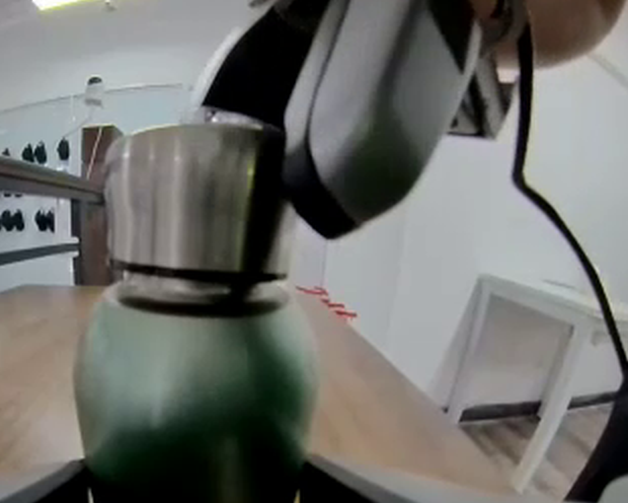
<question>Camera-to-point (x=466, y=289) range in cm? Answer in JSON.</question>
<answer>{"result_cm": 143.6}</answer>
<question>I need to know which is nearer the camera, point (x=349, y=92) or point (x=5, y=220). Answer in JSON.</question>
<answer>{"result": "point (x=349, y=92)"}</answer>
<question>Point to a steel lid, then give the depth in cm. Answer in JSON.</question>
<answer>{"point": [189, 207], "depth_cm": 6.7}</answer>
